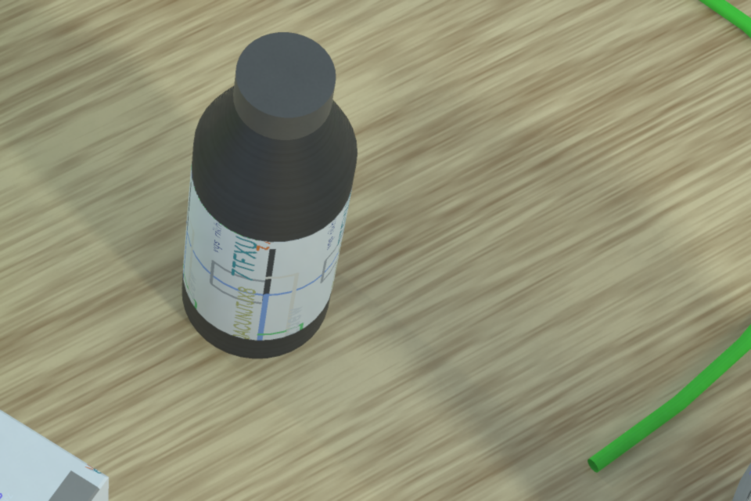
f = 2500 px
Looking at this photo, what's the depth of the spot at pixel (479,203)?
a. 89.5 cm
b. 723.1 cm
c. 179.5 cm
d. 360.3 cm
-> a. 89.5 cm
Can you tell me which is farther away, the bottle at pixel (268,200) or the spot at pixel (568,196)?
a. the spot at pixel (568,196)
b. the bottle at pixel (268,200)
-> a. the spot at pixel (568,196)
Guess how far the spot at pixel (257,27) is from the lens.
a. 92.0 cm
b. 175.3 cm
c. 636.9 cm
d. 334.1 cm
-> a. 92.0 cm
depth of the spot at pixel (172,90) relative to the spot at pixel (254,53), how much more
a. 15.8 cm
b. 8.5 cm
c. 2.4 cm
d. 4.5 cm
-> a. 15.8 cm
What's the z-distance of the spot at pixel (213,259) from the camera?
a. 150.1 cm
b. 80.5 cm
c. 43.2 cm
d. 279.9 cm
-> b. 80.5 cm
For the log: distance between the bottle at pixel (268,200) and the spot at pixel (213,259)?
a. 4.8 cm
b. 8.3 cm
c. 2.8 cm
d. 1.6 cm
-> a. 4.8 cm
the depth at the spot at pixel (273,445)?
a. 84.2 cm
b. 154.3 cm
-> a. 84.2 cm
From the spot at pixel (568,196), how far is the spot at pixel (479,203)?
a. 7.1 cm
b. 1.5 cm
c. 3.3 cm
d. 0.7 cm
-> c. 3.3 cm
